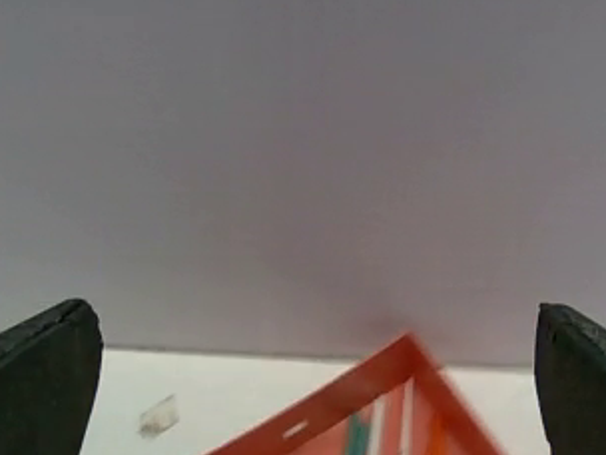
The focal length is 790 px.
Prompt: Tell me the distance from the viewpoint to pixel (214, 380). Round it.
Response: 55 cm

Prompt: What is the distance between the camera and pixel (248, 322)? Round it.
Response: 53 cm

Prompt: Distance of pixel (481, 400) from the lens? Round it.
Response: 53 cm

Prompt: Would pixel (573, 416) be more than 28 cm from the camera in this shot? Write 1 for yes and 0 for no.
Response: 0

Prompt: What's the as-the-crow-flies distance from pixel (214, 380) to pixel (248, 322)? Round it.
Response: 6 cm

